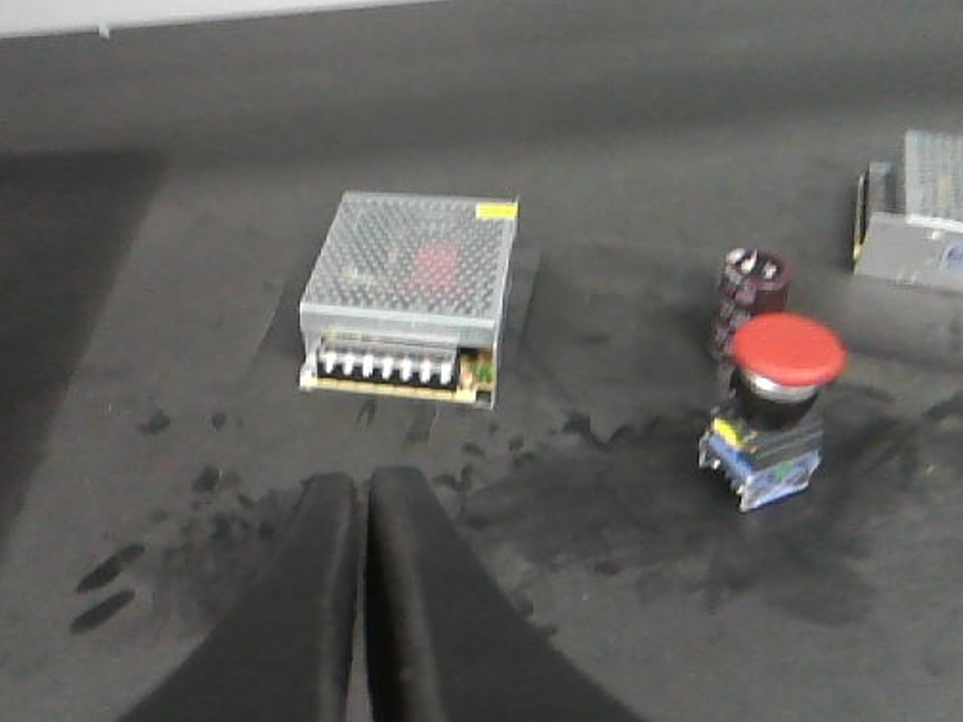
- How far ahead of your fingertips is the red switch at (770,407), counting only the way the gripper faces?
- 221 millimetres.
- How far to the left or right of where the gripper is pointing is the red switch at (770,407)?
- Right by 160 millimetres.
